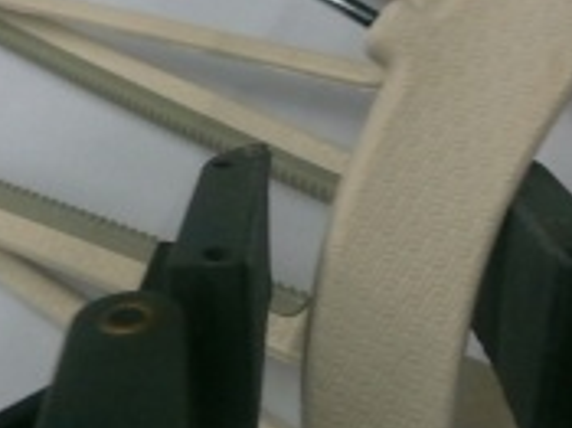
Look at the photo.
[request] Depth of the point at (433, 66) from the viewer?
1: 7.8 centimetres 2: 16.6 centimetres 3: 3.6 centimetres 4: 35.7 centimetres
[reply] 1
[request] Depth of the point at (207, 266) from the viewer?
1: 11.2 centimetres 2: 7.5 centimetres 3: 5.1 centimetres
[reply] 2
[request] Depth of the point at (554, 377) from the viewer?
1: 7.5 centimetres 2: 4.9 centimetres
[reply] 1
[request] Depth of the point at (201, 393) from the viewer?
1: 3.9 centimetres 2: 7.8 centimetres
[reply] 2
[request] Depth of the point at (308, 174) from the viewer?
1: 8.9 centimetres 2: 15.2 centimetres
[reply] 2
